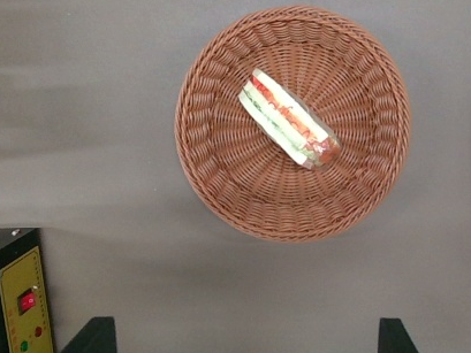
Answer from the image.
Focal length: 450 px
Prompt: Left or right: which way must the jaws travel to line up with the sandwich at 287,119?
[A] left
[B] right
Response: [B]

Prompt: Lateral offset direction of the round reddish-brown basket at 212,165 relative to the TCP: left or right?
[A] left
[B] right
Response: [A]

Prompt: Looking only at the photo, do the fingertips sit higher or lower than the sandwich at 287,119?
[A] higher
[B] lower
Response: [B]

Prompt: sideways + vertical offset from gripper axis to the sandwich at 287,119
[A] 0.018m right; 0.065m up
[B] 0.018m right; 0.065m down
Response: [A]

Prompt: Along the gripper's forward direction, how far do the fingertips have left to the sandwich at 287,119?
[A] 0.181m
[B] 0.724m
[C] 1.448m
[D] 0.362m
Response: [D]

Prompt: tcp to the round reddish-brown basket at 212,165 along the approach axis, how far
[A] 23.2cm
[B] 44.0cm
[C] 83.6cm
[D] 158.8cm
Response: [B]

